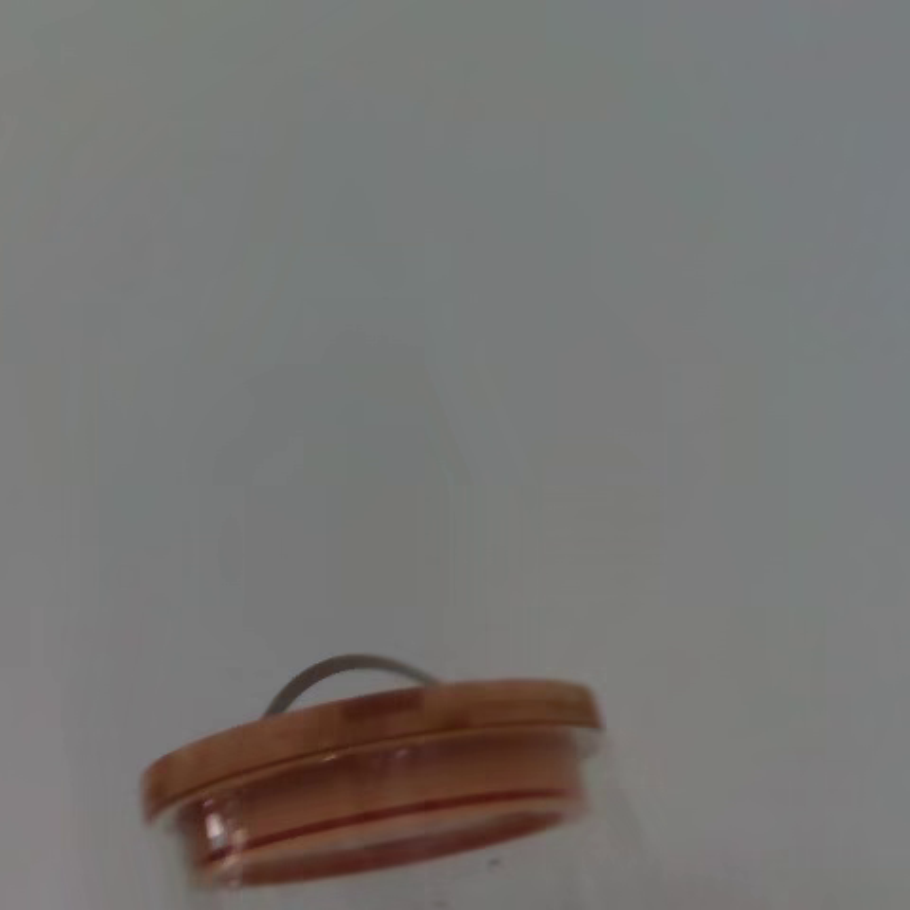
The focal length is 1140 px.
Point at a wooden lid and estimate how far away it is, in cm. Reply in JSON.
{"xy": [406, 715], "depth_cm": 31.7}
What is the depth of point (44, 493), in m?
0.473
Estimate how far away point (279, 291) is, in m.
0.429
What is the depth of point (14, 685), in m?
0.464
